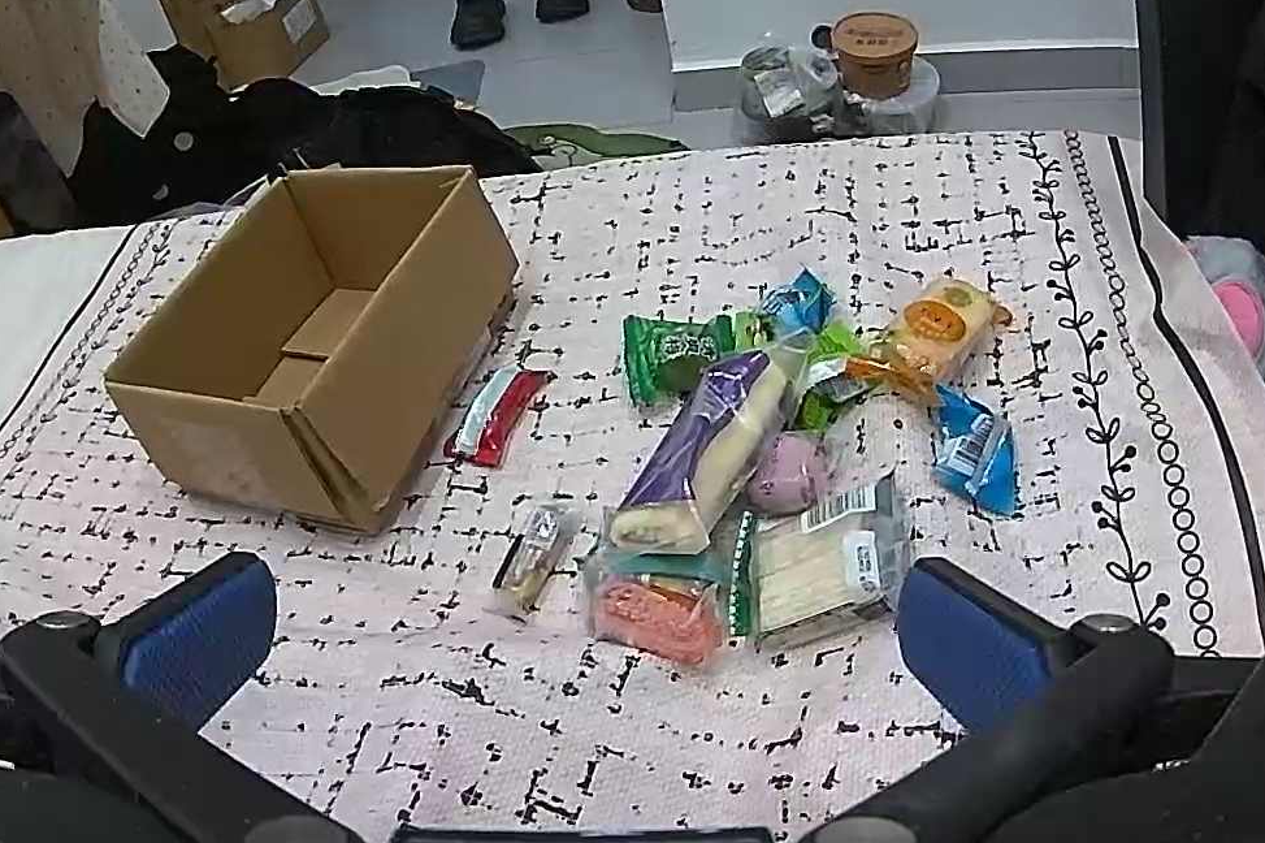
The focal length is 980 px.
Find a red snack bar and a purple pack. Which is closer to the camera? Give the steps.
Red snack bar: at (499, 418), depth: about 53.9 cm
Purple pack: at (694, 454), depth: about 43.4 cm
Depths: 43.4 < 53.9
Answer: purple pack
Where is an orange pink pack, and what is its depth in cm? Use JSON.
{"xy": [655, 606], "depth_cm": 40.6}
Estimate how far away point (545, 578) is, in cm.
46.0
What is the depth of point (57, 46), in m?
1.314
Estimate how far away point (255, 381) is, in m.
0.615
